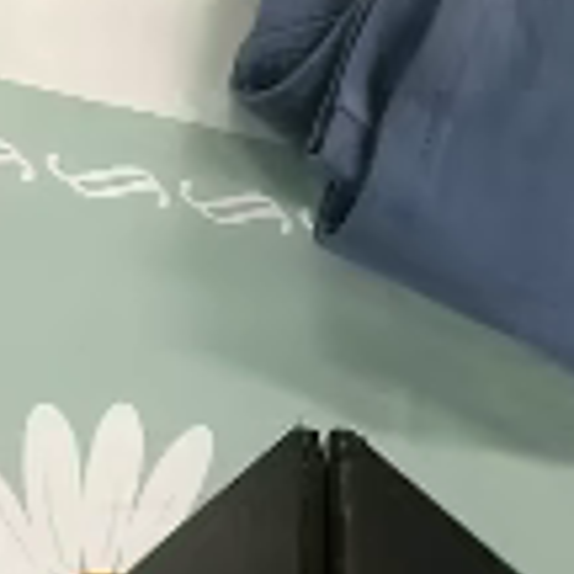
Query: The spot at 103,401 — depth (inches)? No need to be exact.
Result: approx. 12 in
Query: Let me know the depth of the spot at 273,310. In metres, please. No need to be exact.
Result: approx. 0.33 m
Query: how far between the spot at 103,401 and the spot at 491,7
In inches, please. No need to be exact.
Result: approx. 6 in
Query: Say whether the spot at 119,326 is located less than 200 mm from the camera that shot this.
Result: no
